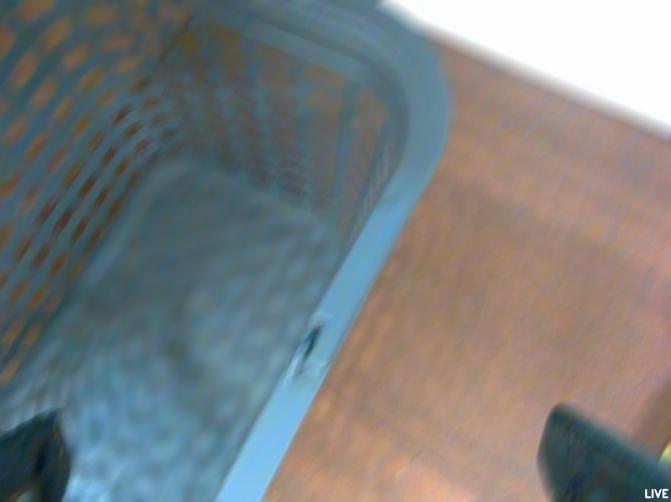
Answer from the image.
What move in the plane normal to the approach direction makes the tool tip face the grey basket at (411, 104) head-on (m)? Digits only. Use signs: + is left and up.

[-0.05, 0.04]

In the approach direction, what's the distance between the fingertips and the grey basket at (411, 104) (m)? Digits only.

0.16

